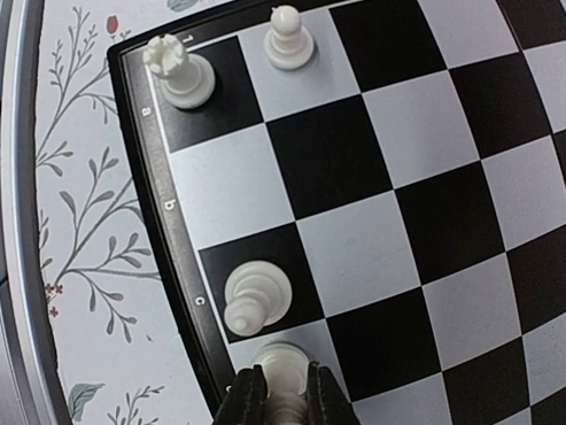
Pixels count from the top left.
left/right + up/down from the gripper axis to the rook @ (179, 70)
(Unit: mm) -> left: 29 mm, up: 71 mm
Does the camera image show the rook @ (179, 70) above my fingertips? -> yes
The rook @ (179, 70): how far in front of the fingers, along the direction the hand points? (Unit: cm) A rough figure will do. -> 5 cm
